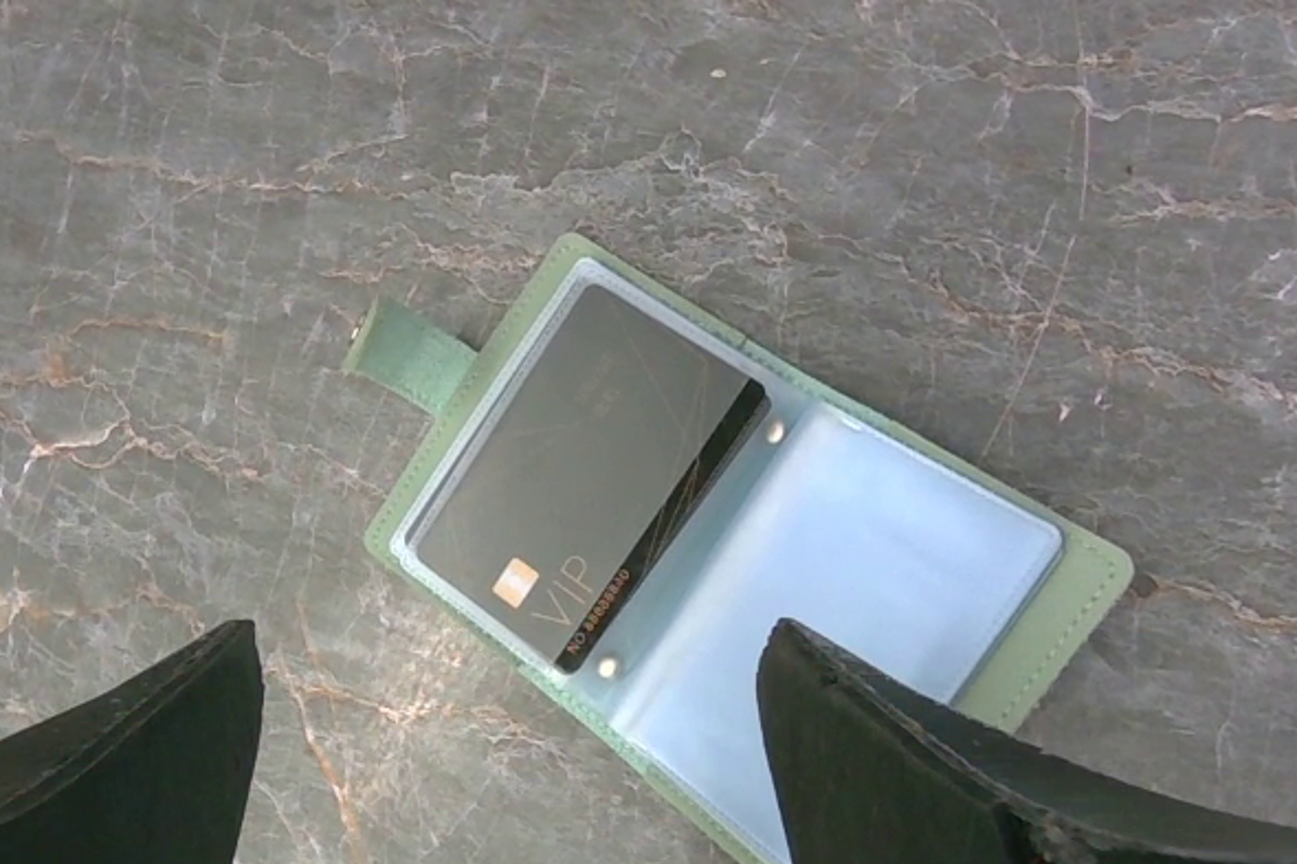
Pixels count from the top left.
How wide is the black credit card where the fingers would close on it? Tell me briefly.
Somewhere near 56 mm.
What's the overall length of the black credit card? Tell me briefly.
It's about 85 mm long.
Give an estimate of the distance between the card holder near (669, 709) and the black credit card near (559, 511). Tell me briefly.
Roughly 56 mm.
